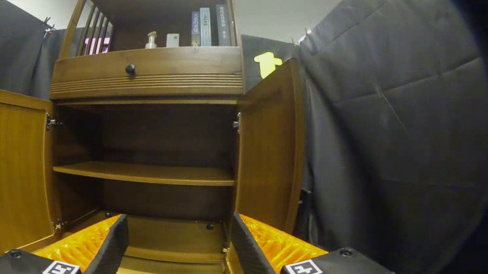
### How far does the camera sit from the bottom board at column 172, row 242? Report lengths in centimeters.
Approx. 61.1 cm

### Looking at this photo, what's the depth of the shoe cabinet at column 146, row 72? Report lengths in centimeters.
Approx. 46.5 cm

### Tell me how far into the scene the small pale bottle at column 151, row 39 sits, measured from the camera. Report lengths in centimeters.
Approx. 69.8 cm

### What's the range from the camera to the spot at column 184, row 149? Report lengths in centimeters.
Approx. 86.6 cm

